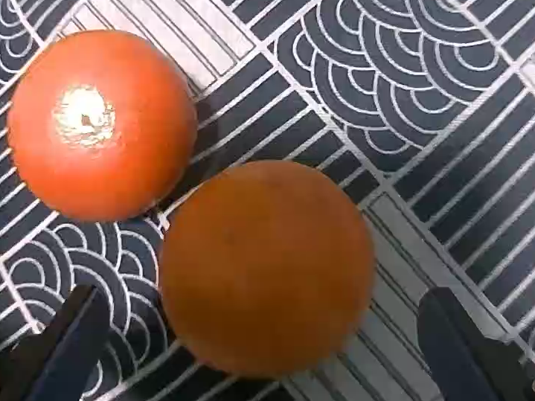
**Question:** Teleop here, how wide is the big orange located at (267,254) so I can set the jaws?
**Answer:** 5.8 cm

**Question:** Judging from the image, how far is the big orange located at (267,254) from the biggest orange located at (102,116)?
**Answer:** 6.5 cm

